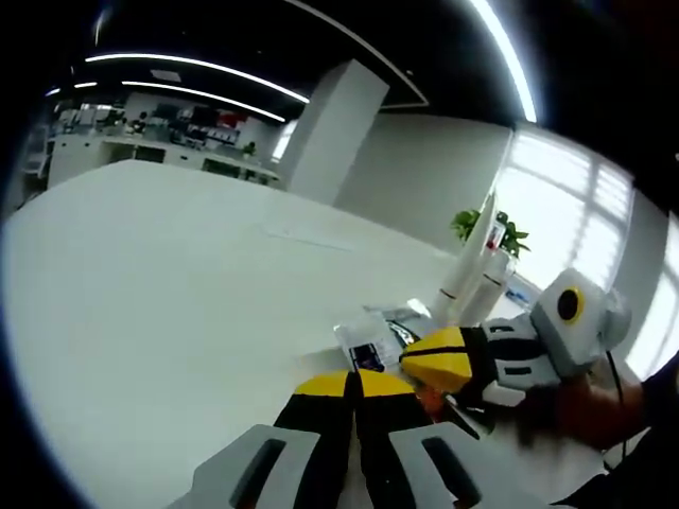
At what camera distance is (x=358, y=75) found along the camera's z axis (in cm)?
205.9

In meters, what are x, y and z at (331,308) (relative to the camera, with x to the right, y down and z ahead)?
(-0.017, 0.036, 0.205)

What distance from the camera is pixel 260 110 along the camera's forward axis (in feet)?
13.457

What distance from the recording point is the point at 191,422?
60 millimetres

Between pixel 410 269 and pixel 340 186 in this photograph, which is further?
pixel 340 186

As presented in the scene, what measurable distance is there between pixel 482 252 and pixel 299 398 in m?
0.271

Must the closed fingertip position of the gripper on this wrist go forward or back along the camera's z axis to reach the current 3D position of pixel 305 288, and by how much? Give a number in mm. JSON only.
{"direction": "forward", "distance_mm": 93}

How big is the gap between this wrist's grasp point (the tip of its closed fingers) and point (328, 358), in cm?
2.4

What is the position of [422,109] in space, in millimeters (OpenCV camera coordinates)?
(1135, -2493, 2755)

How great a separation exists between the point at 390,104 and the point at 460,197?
6.990ft

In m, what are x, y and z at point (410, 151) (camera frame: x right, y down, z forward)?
(0.877, -1.727, 2.908)

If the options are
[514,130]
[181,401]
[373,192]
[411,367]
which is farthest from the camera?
[373,192]

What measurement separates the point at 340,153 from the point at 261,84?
10.150 ft

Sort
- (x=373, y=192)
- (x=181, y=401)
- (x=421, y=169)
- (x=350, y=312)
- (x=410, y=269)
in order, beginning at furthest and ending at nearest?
(x=373, y=192)
(x=421, y=169)
(x=410, y=269)
(x=350, y=312)
(x=181, y=401)

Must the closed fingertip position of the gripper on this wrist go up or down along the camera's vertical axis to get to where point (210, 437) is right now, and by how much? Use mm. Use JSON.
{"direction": "down", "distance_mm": 19}

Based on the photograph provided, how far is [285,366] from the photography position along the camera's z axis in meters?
0.120

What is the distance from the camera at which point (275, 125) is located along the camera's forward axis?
4397mm

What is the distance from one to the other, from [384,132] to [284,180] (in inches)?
79.77

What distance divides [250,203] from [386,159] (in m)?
3.266

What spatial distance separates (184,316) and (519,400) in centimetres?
23.1

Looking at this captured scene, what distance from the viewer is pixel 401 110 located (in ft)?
10.080

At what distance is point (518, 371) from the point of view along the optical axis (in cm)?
11.5

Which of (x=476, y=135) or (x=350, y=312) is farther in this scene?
(x=476, y=135)

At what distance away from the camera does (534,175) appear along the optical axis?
169.5cm

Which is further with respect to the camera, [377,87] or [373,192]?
[373,192]

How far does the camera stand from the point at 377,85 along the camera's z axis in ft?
7.334

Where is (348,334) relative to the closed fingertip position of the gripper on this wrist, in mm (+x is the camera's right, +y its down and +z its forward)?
(1, -5, 26)
